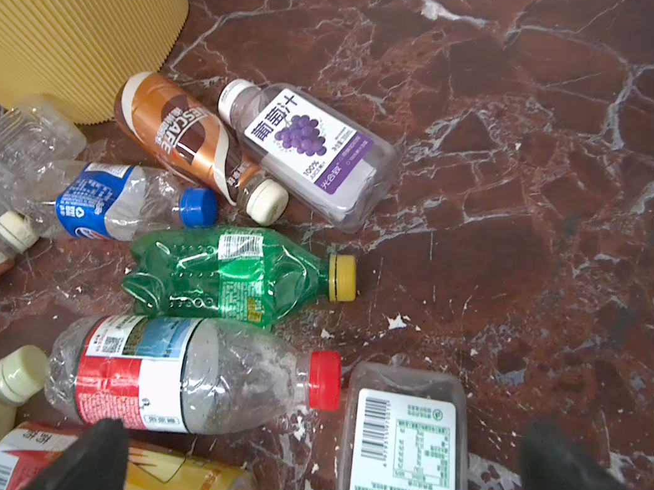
If the left and right halves of the photo were swapped, would the crushed green bottle seen at column 226, row 271 end up in the left half?
no

Which border of the frame, left or right, lies furthest from the crushed green bottle seen at column 226, row 271?
right

